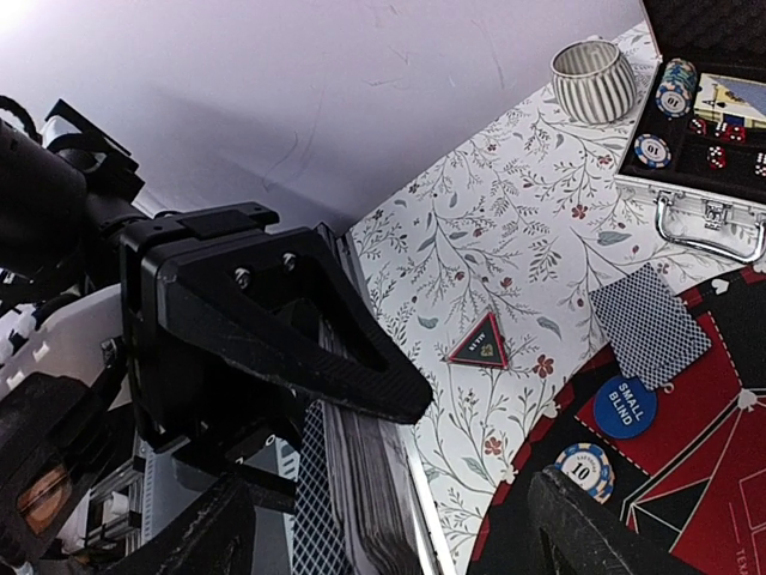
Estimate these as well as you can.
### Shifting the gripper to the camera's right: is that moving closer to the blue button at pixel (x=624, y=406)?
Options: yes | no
yes

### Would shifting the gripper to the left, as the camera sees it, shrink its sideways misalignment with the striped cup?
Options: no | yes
no

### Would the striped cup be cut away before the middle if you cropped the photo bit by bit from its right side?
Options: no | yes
yes

